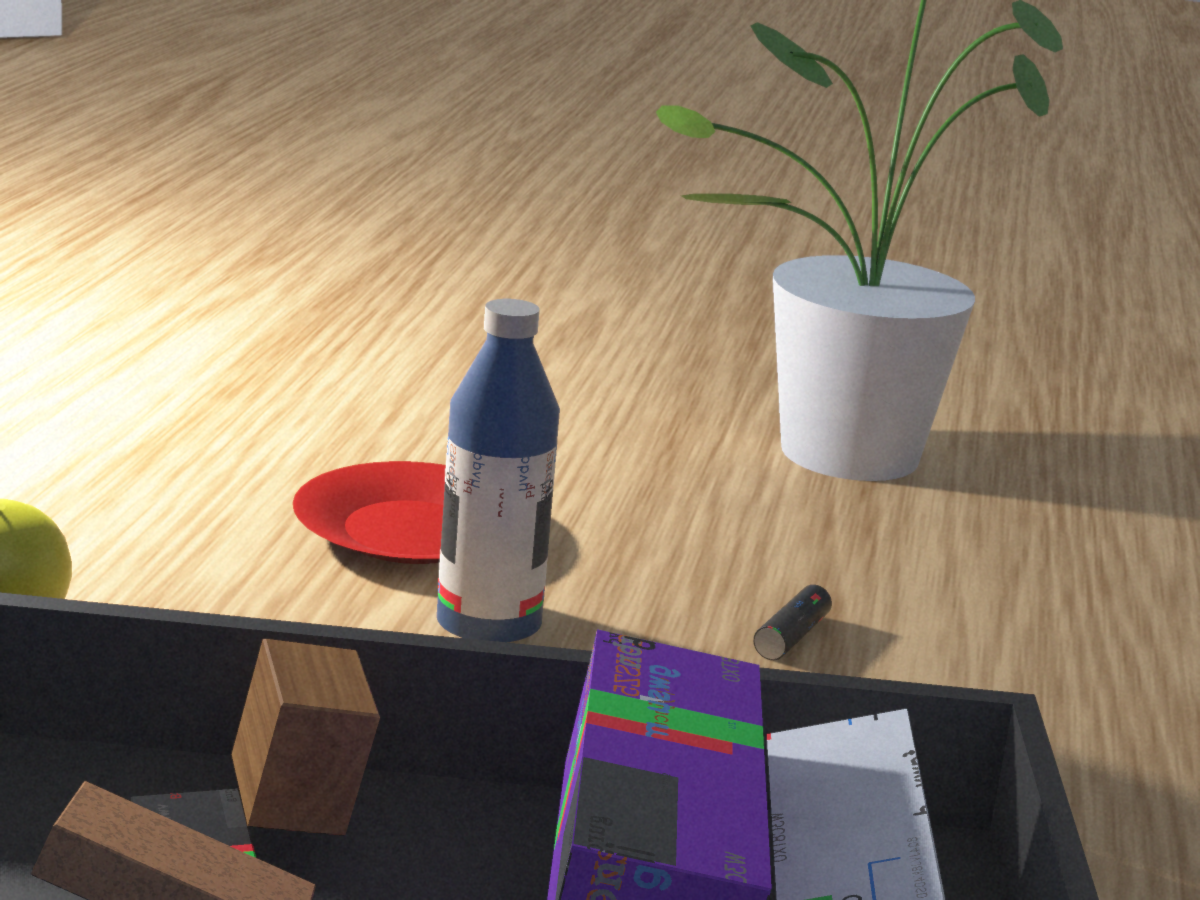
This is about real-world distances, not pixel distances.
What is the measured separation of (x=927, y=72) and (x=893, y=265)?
1.444 meters

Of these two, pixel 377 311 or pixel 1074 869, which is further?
pixel 377 311

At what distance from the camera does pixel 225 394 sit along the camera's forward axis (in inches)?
59.48

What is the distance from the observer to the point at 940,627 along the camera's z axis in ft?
4.118

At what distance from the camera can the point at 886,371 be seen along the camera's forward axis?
1418mm

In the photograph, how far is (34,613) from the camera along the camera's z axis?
40.03 inches

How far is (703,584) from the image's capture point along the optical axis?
50.48 inches

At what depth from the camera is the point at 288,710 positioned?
0.900 metres

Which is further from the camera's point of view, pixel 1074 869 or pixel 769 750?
pixel 769 750

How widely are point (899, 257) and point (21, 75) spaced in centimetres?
105.9

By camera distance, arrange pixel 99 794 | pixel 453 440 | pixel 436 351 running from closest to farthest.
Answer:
1. pixel 99 794
2. pixel 453 440
3. pixel 436 351

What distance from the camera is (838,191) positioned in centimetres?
222.0

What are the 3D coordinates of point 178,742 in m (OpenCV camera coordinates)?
(-0.211, 0.146, 1.040)

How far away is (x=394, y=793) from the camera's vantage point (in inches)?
40.23

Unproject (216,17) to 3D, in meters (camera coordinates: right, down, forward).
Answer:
(-0.518, -0.584, 2.807)

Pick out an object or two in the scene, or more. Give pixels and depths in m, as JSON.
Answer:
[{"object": "bottle", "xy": [499, 484], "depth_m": 1.149}, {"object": "plate", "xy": [378, 509], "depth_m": 1.335}]

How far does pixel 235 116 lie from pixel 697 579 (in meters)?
1.198

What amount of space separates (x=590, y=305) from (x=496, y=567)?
0.643 m
